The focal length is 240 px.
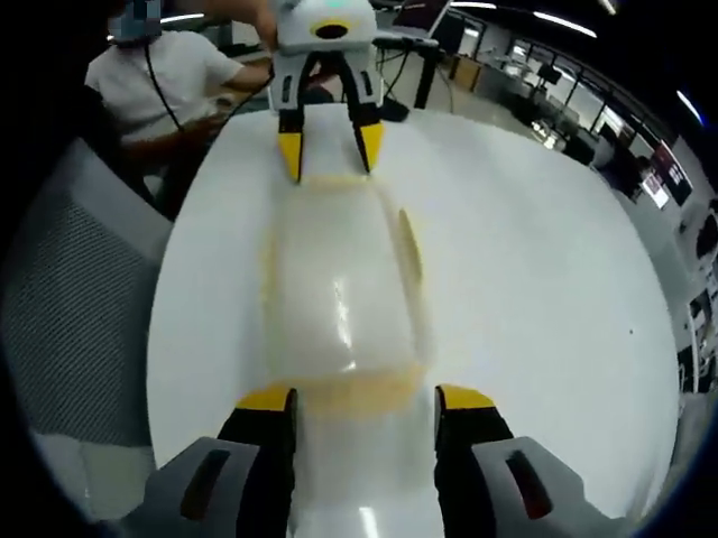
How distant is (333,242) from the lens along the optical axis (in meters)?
0.192

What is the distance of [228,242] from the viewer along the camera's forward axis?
18.2 cm

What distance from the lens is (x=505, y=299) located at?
0.184 metres

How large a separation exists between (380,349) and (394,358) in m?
0.011

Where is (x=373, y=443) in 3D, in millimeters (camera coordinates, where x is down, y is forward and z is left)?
(105, 123, -6)

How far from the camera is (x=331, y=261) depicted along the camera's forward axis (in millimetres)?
183

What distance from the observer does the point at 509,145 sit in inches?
14.63

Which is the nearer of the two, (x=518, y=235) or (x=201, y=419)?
(x=201, y=419)

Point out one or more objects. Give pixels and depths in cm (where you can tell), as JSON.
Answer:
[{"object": "long side latch", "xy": [407, 249], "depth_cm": 19.7}, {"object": "seated person", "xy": [167, 77]}]

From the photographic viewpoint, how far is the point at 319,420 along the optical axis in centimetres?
12.7

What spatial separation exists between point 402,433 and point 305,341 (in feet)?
0.292

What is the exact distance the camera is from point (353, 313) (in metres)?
0.165

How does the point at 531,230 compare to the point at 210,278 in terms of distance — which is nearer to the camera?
the point at 210,278

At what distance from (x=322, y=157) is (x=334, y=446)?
11.04 inches

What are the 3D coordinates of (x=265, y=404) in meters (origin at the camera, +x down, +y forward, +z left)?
(0.055, 0.085, 0.042)

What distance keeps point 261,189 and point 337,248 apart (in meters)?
0.108

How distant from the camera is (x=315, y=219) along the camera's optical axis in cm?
20.3

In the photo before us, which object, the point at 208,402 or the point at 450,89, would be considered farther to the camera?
the point at 450,89
